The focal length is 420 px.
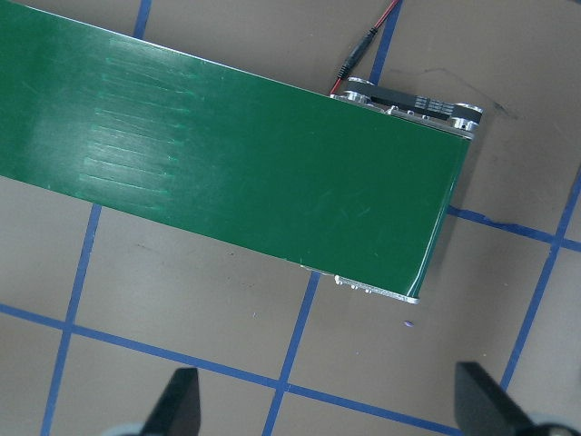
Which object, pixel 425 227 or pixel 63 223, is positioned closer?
pixel 425 227

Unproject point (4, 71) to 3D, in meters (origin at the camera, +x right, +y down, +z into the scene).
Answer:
(-0.250, -0.126, 0.359)

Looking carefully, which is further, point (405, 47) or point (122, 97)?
point (405, 47)

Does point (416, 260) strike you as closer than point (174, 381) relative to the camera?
No

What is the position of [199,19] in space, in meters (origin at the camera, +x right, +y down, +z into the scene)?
(-0.095, -0.198, 0.420)

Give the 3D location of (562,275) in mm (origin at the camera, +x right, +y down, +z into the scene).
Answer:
(287, 62, 449)

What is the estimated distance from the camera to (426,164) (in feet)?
1.206

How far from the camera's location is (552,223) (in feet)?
1.450

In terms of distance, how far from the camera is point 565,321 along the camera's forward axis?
455 millimetres

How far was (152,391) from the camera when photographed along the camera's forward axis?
46.8 centimetres

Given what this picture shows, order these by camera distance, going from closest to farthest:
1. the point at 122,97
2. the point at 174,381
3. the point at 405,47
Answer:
the point at 174,381 < the point at 122,97 < the point at 405,47

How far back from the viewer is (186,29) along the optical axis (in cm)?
42.2

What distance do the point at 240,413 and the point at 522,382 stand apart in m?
0.316

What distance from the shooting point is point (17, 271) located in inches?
17.80

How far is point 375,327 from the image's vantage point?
0.456 metres

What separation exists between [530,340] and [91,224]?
490mm

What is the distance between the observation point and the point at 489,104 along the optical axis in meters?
0.427

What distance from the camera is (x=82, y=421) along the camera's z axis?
47.3 centimetres

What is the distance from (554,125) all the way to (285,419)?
16.74 inches

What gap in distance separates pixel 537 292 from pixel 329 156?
0.917 ft

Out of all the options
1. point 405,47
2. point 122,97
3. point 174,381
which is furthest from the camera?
point 405,47

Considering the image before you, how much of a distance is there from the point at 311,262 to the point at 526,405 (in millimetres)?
310

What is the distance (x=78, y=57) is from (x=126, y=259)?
20.3 centimetres
